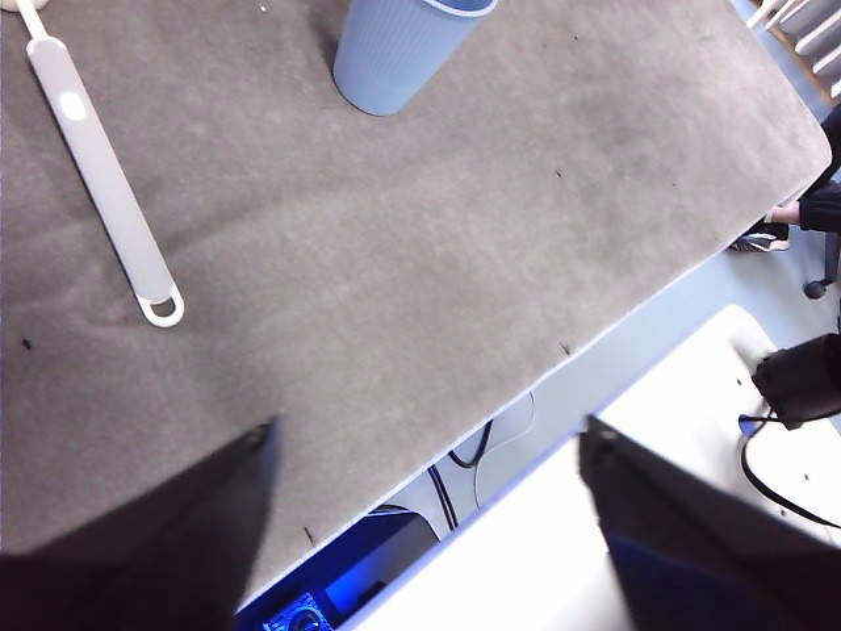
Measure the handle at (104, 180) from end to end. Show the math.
Real size: about 16.7 cm
Edges: (39, 38), (171, 325)
Size in the image = sqrt((171 - 39)^2 + (325 - 38)^2) = 316 px
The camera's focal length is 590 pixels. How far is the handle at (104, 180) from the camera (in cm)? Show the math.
Distance from the camera = focal length * real size / size in the image = 590 * 16.7 / 316 = 31.2 cm
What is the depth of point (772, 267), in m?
2.08
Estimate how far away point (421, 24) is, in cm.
35.0
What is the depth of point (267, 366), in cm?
31.9
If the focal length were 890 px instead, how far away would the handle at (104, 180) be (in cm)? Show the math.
Distance from the camera = focal length * real size / size in the image = 890 * 16.7 / 316 = 47.0 cm
